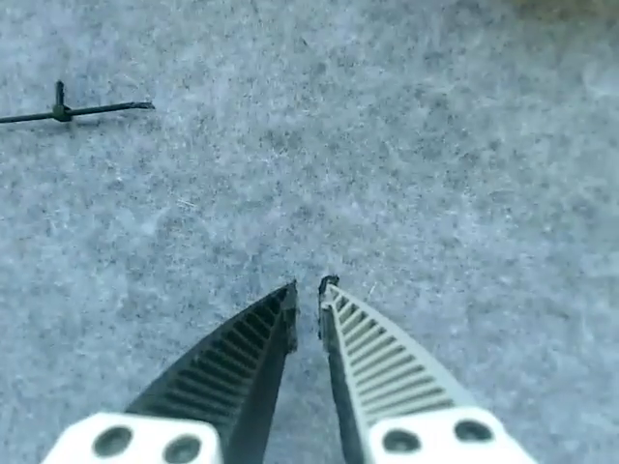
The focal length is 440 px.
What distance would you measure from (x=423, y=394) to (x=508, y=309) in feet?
0.171

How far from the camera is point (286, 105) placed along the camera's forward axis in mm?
139

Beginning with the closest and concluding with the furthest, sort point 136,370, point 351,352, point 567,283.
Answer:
point 351,352 → point 567,283 → point 136,370

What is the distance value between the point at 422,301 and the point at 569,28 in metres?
0.089

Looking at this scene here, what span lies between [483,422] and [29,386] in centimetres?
14.9

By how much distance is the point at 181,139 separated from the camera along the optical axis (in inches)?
5.69

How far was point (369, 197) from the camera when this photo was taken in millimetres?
133

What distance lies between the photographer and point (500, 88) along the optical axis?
12.7 centimetres

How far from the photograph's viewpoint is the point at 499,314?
125 millimetres

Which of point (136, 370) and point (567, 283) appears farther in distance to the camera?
point (136, 370)

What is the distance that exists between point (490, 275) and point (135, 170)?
11.7cm

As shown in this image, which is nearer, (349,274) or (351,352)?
(351,352)

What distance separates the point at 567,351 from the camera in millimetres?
122

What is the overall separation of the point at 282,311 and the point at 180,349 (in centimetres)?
4.5

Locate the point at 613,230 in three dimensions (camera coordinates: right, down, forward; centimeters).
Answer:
(8.4, 0.0, 12.1)

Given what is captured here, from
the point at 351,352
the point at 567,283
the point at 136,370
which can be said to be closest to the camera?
the point at 351,352

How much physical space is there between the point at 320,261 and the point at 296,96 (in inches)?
2.08

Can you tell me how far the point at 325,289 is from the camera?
13.1cm

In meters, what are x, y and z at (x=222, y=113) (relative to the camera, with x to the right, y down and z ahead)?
(-0.028, -0.038, 0.142)

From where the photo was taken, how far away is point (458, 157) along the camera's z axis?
129mm

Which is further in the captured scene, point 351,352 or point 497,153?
point 497,153

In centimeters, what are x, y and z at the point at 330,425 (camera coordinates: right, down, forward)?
(0.6, 5.9, 13.2)

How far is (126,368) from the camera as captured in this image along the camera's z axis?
0.145 metres
